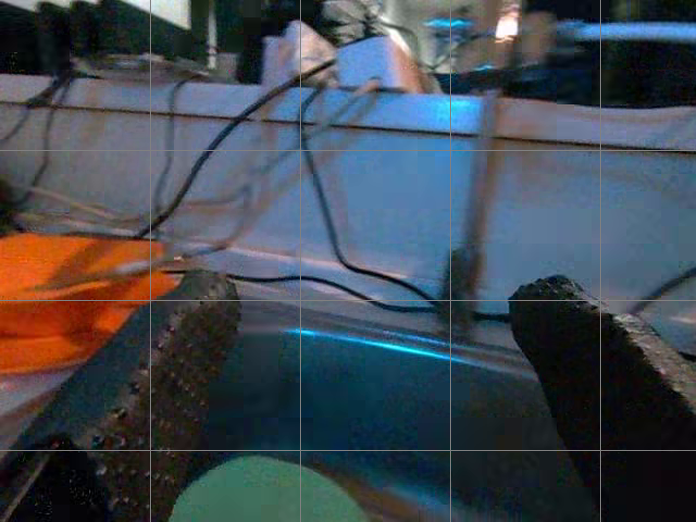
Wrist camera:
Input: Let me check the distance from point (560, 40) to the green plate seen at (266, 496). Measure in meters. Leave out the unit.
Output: 0.358
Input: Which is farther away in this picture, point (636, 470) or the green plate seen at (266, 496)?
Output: green plate seen at (266, 496)
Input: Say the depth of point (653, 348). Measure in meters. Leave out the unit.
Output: 0.067
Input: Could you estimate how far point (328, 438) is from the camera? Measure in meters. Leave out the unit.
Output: 0.448
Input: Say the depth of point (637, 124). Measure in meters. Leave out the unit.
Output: 0.370
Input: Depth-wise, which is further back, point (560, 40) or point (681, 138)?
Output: point (681, 138)
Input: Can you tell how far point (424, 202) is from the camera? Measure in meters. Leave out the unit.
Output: 0.458
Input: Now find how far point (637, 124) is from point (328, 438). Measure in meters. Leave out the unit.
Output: 0.408
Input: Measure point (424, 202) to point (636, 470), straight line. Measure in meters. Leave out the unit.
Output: 0.404
